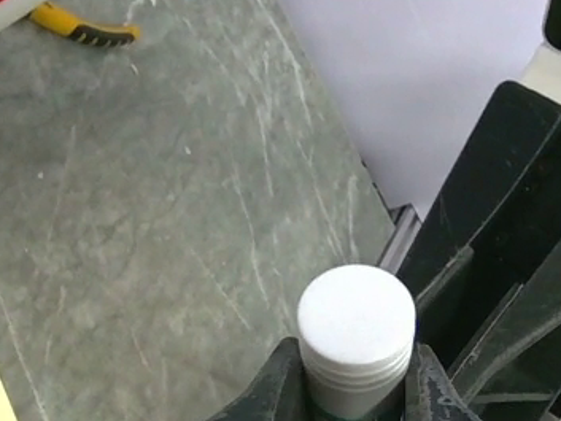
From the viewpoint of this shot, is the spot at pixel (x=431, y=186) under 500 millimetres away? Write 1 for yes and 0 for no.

0

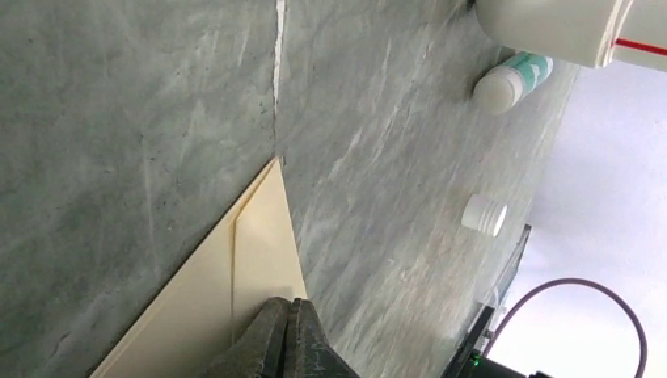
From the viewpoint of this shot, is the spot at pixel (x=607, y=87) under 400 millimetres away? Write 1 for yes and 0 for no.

0

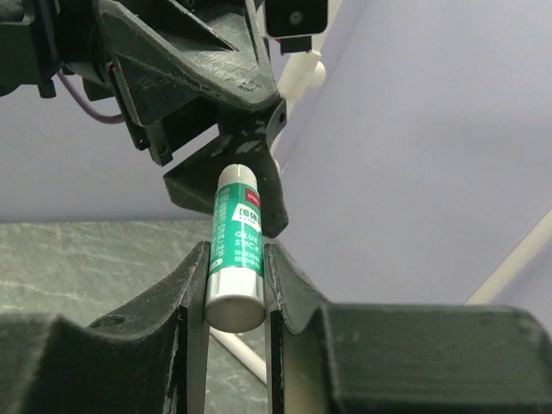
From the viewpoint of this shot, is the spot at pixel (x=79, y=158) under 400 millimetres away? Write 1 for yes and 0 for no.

0

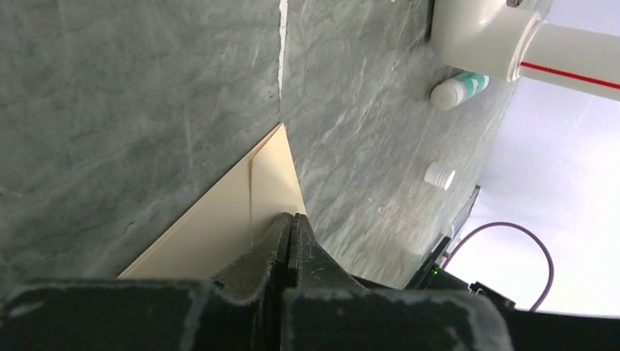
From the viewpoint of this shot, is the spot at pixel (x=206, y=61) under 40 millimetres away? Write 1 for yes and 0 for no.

0

